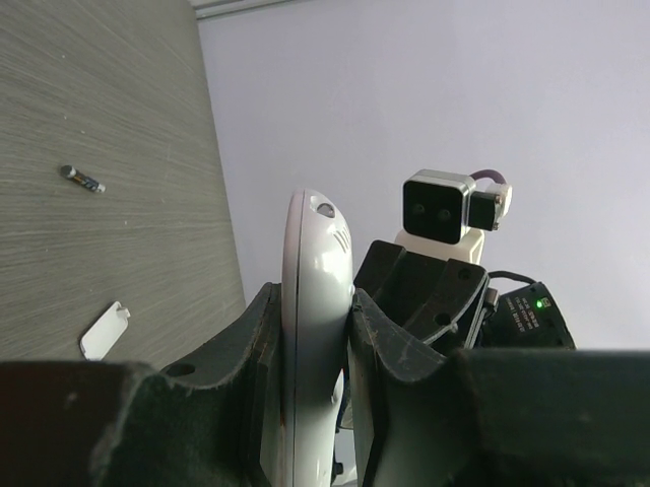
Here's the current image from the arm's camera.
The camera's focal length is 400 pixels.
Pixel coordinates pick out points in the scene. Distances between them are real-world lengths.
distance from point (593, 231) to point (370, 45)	57.5 centimetres
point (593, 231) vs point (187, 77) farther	Point (593, 231)
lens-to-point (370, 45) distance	77.5 centimetres
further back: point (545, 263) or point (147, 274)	Point (545, 263)
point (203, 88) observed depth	72.8 centimetres
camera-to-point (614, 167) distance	77.3 centimetres
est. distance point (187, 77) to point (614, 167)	81.3 centimetres
